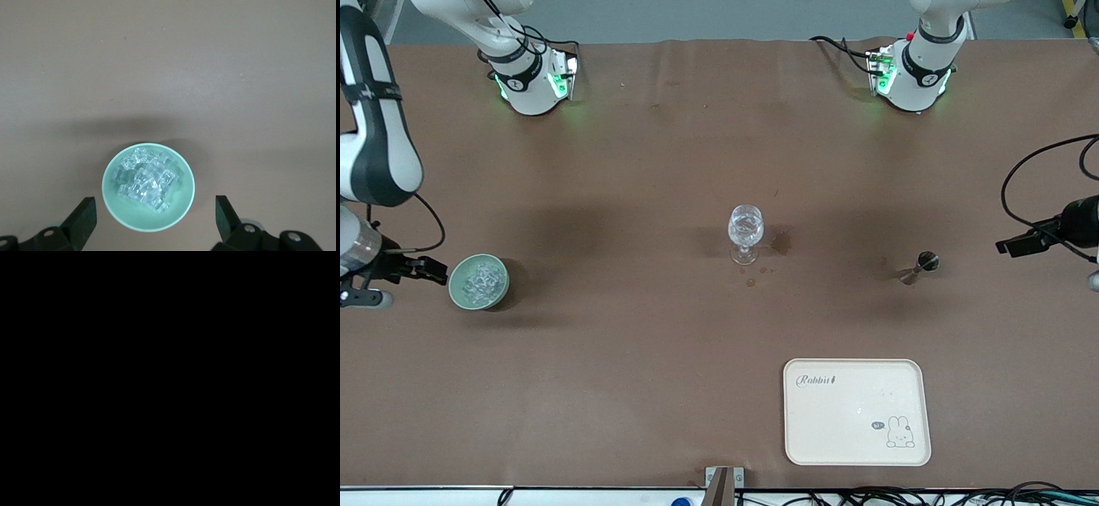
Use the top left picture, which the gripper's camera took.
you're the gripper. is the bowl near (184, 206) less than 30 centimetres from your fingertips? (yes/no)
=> yes
